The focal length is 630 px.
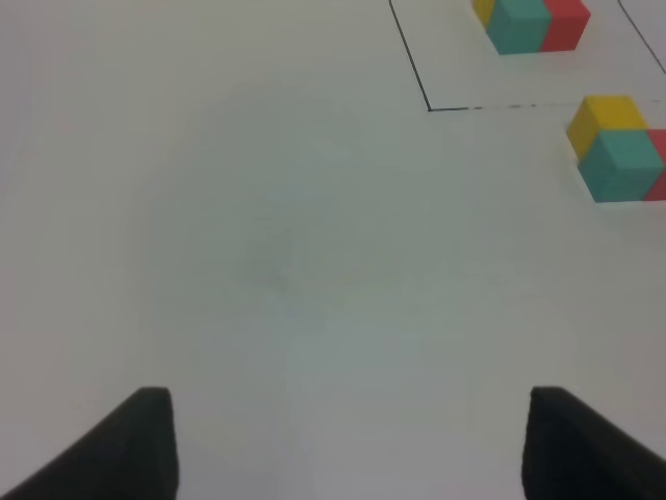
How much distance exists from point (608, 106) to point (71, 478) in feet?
1.63

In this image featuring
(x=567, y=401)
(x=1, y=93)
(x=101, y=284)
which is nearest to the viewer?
(x=567, y=401)

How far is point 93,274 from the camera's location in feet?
1.32

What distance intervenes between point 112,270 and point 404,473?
21.8 cm

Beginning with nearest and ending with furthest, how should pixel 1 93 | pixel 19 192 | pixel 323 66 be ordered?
pixel 19 192
pixel 1 93
pixel 323 66

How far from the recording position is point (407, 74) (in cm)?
55.6

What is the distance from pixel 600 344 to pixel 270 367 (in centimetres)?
21.0

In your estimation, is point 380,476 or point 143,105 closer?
point 380,476

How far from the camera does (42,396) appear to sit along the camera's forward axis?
1.151ft

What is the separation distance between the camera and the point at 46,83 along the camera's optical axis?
0.50m

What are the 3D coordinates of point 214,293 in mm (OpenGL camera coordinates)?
(-79, -25, -402)

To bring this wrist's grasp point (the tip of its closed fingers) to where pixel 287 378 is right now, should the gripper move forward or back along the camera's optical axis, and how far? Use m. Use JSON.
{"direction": "forward", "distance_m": 0.247}

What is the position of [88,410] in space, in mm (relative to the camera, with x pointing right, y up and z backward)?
(-137, -86, -349)

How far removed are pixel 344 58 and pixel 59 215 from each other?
0.28m

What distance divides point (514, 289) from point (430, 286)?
5.7cm

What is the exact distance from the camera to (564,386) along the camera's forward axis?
0.38 meters

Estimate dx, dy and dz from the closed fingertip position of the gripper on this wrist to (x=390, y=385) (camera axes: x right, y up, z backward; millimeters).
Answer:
(28, -48, -251)

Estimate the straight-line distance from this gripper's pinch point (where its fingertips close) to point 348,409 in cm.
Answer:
24.6

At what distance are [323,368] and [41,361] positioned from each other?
0.16 m

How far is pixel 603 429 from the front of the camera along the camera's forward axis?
4.00 inches

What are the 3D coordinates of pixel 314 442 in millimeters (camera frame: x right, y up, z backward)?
(-13, -104, -350)

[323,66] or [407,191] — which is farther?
[323,66]

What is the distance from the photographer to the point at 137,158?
0.47 meters

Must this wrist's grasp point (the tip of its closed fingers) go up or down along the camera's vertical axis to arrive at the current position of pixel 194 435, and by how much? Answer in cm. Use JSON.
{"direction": "down", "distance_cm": 6.9}

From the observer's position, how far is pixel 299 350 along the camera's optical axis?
383mm

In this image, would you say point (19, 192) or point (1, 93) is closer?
point (19, 192)

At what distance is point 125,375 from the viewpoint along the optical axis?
1.191ft
